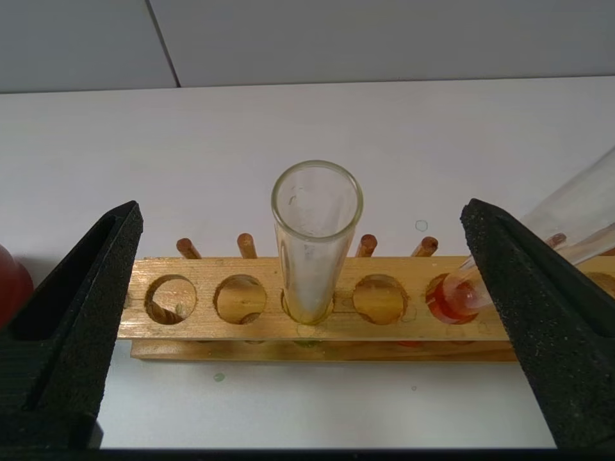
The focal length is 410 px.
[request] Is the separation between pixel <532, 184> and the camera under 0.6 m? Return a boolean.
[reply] True
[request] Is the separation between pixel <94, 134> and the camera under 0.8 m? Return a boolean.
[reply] True
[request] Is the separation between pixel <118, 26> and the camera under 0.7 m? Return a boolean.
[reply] True
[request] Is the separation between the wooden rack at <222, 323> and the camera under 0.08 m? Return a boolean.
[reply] False
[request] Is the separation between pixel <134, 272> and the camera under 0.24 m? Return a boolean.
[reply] True
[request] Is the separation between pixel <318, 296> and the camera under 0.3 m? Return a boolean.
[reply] True
